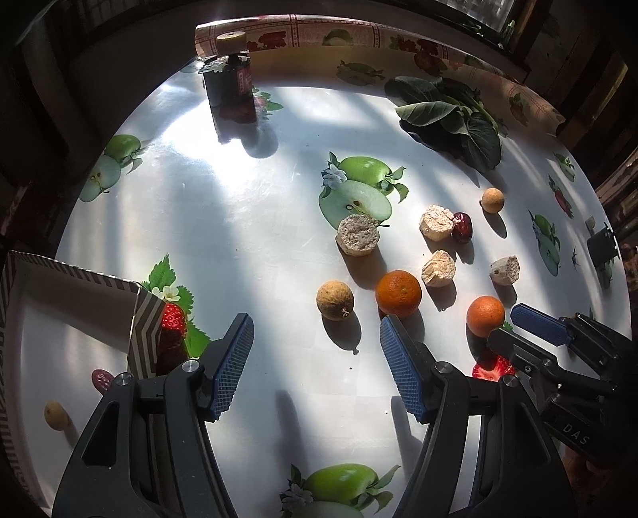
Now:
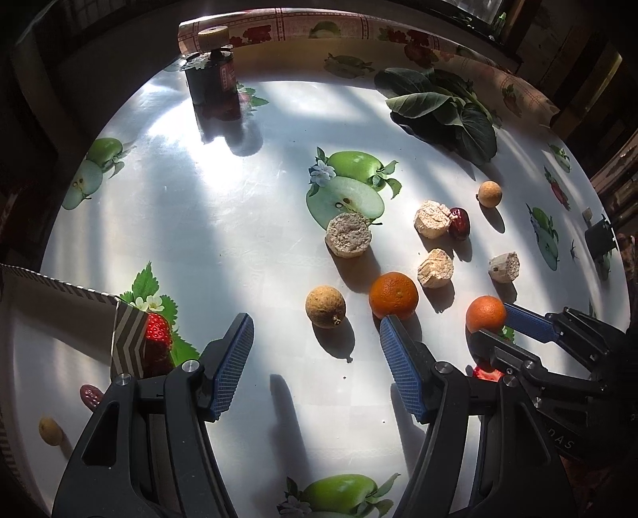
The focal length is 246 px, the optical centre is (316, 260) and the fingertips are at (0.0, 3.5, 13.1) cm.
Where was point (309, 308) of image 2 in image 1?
[320, 300]
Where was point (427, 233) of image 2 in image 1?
[431, 236]
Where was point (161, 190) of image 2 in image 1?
[180, 187]
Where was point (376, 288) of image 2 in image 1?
[382, 284]
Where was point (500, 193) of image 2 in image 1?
[503, 199]
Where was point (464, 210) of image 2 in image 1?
[467, 215]
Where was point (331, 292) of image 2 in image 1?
[341, 286]
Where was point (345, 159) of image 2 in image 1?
[355, 164]
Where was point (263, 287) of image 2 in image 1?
[277, 281]
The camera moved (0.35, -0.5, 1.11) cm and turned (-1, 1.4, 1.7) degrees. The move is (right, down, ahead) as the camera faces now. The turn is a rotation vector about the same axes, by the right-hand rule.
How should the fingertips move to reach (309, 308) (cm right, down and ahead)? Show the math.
Match in image 1: (320, 300)
Lens distortion: small
Without the rotation = (320, 300) rotated by (1, -1.4, -1.7) degrees = (315, 296)
Disparity in y = 296 - 308 = -12 px
Pixels from centre = 296 - 260 = 36 px
Depth = (focal length * move down - pixels from centre * move ahead) / disparity = (246 * (-0.5) - 36 * 1.11) / (-12) = (-123 - 39.96) / (-12) = -162.96 / (-12) = 13.6 cm
Right of the camera = (x - centre x) * depth / focal length = (309 - 316) * 13.6 / 246 = -0.4 cm
Down from the camera = (y - centre y) * depth / focal length = (308 - 260) * 13.6 / 246 = 2.7 cm
From the fingertips = (right, down, depth) - fingertips = (-0.4, 2.7, 13.6) - (0.0, 3.5, 13.1) = (-0.4, -0.8, 0.5) cm
Would the fingertips close on that exact spot? maybe
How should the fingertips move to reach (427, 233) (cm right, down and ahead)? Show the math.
Match in image 1: (431, 236)
Lens distortion: small
Without the rotation = (431, 236) rotated by (1, -1.4, -1.7) degrees = (423, 229)
Disparity in x = 423 - 427 = -4 px, too small to triangulate
Depth ≈ 17.4 cm
Right of the camera ≈ 8.5 cm
Down from the camera ≈ -2.1 cm
From the fingertips = (right, down, depth) - fingertips = (8.5, -2.1, 17.4) - (0.0, 3.5, 13.1) = (8.5, -5.6, 4.3) cm
Would the fingertips close on that exact spot? no
